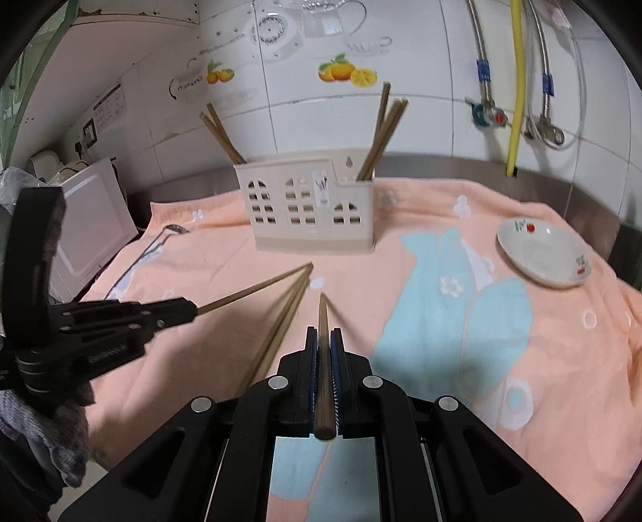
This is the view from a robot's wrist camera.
Input: please estimate depth for the spot at pixel <382, 355>
A: 37.5 centimeters
B: 7.8 centimeters
C: 13.1 centimeters
D: 22.2 centimeters
Output: D
Input: please estimate depth for the spot at pixel <421, 452>
A: 4.4 centimeters
B: 8.9 centimeters
Output: A
Input: please estimate depth for the spot at pixel <526, 226>
A: 32.6 centimeters
B: 77.0 centimeters
C: 21.2 centimeters
D: 50.1 centimeters
Output: A
